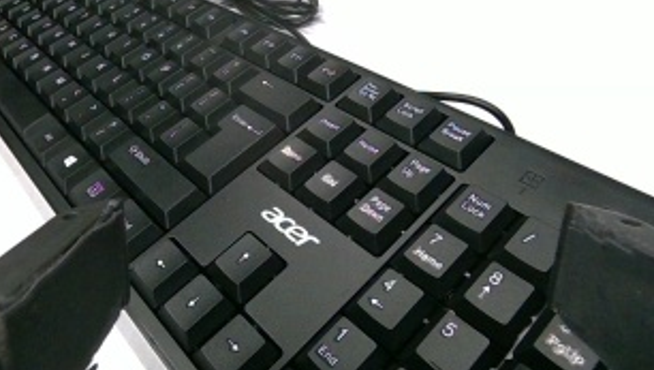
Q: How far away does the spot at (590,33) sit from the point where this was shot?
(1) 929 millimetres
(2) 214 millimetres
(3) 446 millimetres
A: 2
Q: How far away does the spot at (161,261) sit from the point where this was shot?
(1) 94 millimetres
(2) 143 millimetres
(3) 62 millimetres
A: 2
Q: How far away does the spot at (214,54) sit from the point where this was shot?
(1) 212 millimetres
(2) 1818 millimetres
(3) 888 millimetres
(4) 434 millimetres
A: 1
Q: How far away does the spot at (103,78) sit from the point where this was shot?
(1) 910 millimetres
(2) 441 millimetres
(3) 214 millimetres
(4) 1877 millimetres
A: 3
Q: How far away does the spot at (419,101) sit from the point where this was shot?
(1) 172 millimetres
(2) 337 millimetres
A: 1
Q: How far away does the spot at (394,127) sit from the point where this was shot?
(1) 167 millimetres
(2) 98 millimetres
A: 1
